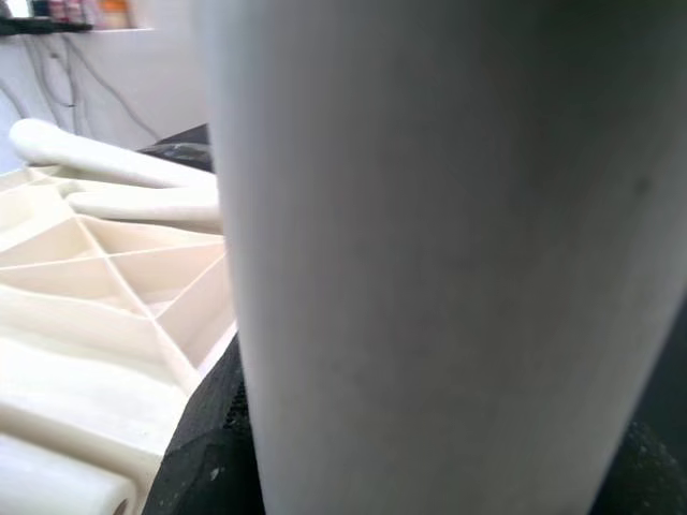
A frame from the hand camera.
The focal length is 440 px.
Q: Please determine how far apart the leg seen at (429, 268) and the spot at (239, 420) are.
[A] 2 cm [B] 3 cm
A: [B]
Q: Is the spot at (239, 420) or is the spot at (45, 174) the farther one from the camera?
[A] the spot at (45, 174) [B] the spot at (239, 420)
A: [A]
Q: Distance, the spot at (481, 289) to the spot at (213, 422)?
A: 4 cm
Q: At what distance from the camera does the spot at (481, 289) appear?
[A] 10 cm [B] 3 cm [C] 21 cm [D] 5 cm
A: [D]
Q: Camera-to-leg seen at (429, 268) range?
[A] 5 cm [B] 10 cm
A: [A]
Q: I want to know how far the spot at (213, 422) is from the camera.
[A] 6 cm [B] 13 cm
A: [A]
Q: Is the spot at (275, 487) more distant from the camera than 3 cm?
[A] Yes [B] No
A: [A]
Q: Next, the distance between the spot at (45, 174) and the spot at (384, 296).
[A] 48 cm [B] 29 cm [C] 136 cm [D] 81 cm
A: [A]
